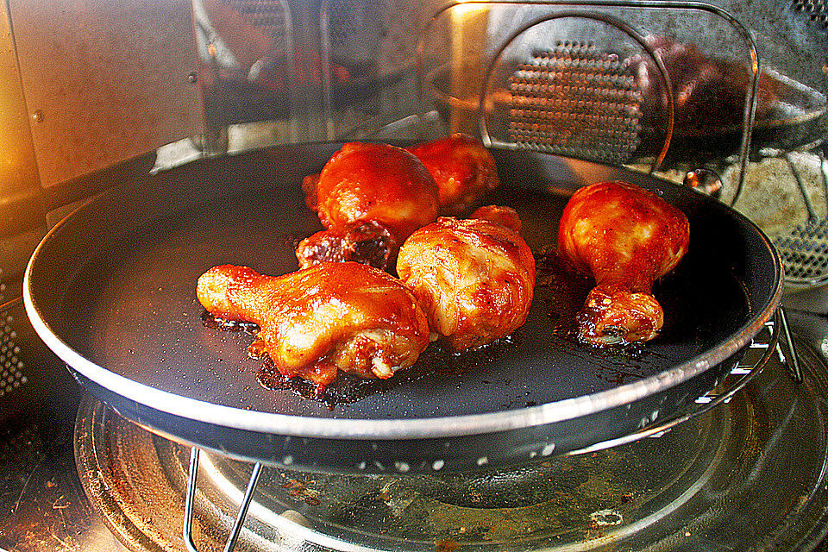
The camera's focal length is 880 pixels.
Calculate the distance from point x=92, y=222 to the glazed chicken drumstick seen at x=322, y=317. That's roughly 0.163 m.
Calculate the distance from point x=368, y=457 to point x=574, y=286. That's roughly 0.156 m.
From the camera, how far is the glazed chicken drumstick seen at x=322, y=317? The glazed chicken drumstick seen at x=322, y=317 sits about 0.329 m away.
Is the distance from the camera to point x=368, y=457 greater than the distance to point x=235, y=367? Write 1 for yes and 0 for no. 0
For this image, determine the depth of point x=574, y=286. It's roughly 0.409 m from the lens.
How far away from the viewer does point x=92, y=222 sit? 0.430 m, roughly.
